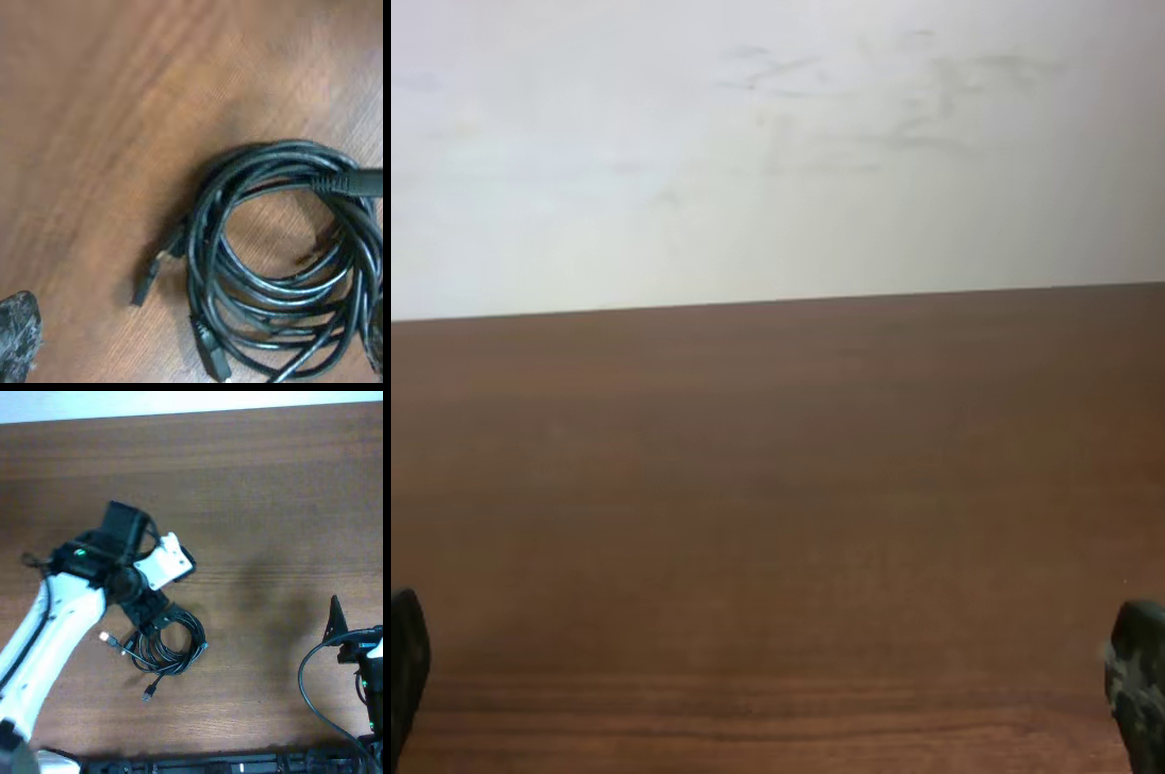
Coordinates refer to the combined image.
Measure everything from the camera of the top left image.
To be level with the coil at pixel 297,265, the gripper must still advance 0.110 m.
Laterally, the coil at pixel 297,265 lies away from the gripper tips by 0.056 m to the right.
